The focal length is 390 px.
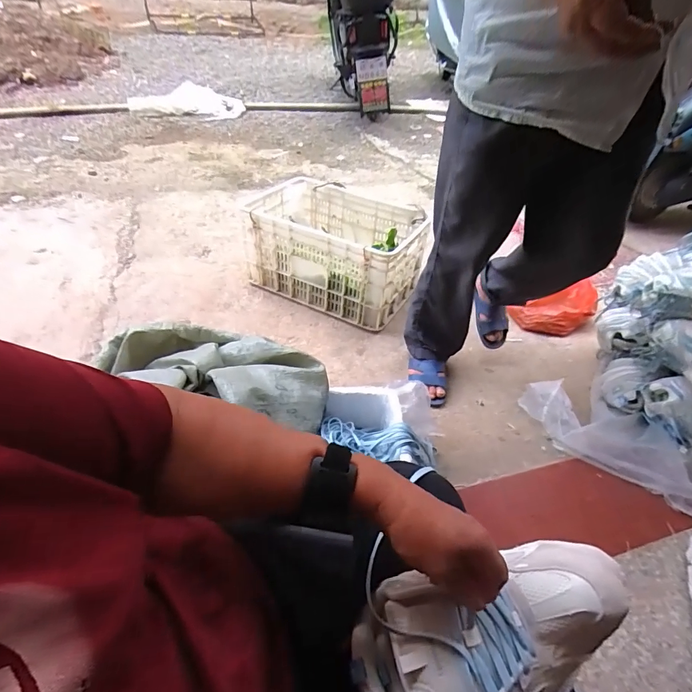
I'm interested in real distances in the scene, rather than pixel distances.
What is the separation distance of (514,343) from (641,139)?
28.91 inches

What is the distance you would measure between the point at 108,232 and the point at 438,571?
202.1 cm

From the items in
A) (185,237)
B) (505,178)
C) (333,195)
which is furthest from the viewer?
(185,237)

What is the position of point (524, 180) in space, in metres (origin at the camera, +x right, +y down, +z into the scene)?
(0.346, -0.320, 0.758)

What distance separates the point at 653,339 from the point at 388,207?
3.036 ft

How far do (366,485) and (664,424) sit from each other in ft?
3.491

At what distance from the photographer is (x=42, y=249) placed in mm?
1666

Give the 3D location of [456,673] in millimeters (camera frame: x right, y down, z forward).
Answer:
(84, 249, 298)

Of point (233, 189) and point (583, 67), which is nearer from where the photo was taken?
point (583, 67)

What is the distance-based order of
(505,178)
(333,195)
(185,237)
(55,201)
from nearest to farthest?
(505,178), (333,195), (185,237), (55,201)

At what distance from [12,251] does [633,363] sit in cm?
235.3

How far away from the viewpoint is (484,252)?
2.987 ft

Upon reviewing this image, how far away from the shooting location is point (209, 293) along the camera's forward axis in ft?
5.031

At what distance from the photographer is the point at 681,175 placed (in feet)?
5.880

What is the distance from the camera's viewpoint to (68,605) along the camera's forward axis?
18.0cm

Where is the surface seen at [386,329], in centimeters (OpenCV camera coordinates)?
(14.2, -5.9, 137.7)

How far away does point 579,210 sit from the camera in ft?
2.631

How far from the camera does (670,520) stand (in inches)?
34.92

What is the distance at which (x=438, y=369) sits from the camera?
116.2 cm

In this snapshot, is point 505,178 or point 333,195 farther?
point 333,195

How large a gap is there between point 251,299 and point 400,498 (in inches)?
50.85

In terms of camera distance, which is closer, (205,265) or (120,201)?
(205,265)

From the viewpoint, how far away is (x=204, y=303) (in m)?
1.479
